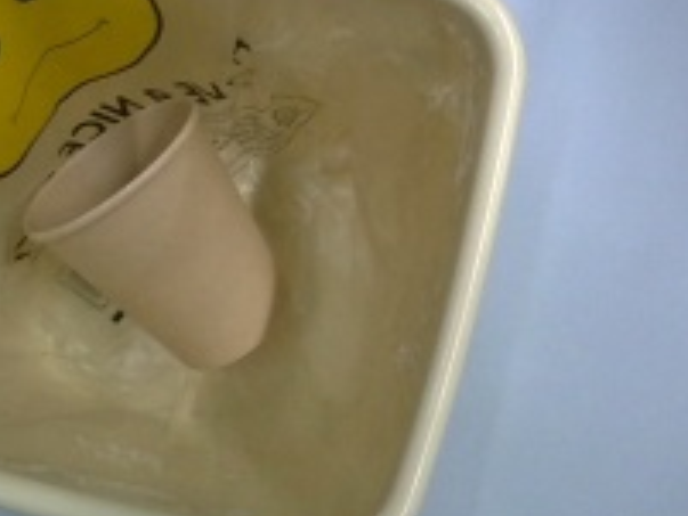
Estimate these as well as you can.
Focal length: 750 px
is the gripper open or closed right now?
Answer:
Can't tell, no part of the gripper is visible in this photo.
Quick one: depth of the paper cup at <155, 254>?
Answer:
Approx. 9.6 inches
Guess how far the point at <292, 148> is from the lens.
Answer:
Approx. 12.0 inches
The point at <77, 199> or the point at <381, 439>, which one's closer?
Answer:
The point at <381, 439>
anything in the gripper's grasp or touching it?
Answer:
I can't see the gripper in this view, so I can't tell if it's holding or touching anything.
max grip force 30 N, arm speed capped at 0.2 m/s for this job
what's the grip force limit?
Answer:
30 N
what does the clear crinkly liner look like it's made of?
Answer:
thin plastic
